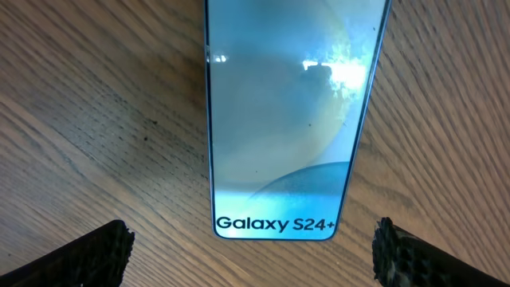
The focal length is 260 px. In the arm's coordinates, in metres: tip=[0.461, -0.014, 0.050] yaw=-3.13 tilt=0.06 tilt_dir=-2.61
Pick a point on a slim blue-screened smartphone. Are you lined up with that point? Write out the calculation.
Slim blue-screened smartphone: at (292, 48)
Spot straight below the gripper: (249, 173)
Error right in the picture ≈ 0.019 m
Error up in the picture ≈ 0.062 m
Picture right, in the arm's axes = (cos(yaw), sin(yaw)) = (cos(-3.13), sin(-3.13)) = (-1.000, -0.012)
Picture up, in the arm's axes = (-sin(yaw), cos(yaw)) = (0.012, -1.000)
Move = error right × picture right + error up × picture up = 0.019 × (-1.000, -0.012) + 0.062 × (0.012, -1.000) = (-0.018, -0.062) m
Goal = tip + move = (0.461, -0.014) + (-0.018, -0.062) = (0.443, -0.076) m
Distance to move = √((-0.018)² + (-0.062)²) = 0.065 m
Lined up (within 0.02 m)? 0.065 ≥ 0.02, so no
